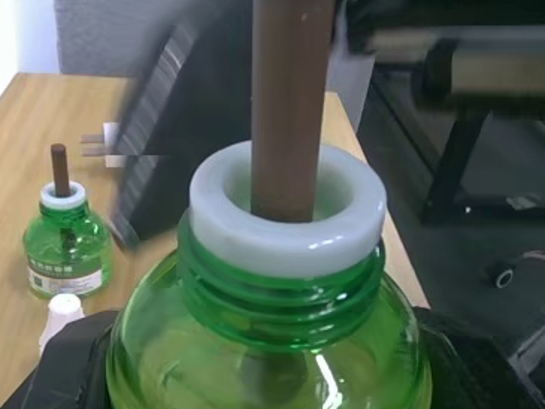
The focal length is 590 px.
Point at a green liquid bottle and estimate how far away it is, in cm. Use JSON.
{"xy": [271, 384], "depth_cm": 6.6}
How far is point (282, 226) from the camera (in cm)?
6.2
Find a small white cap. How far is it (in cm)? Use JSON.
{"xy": [78, 194], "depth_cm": 28.7}
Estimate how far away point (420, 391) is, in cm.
7.2
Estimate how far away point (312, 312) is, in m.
0.063
